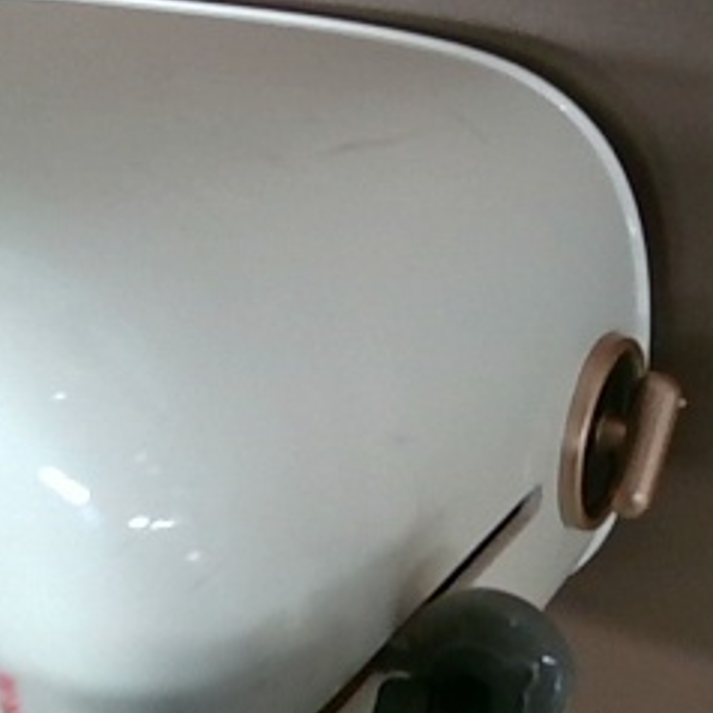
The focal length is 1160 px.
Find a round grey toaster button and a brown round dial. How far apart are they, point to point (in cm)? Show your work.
Round grey toaster button: pixel (498, 663), depth ≈ 15.0 cm
Brown round dial: pixel (618, 438), depth ≈ 22.4 cm
Offset in the image plane ≈ 3.1 cm
Depth offset = 22.4 − 15.0 = 7.4 cm
Straight-line distance = √(offset in the image plane² + depth offset²) = √(3.1² + 7.4²) = 8.0 cm
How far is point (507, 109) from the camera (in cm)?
22.4
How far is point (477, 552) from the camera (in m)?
0.19
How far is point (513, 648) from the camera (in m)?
0.15
